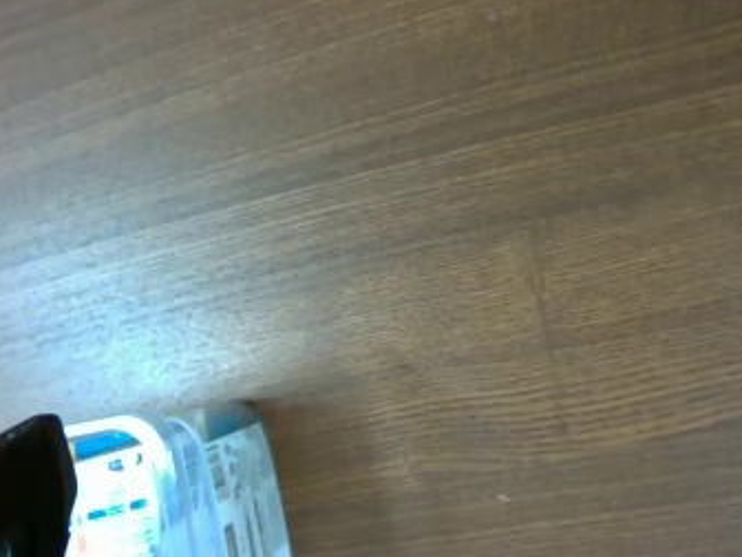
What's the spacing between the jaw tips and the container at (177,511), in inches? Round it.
9
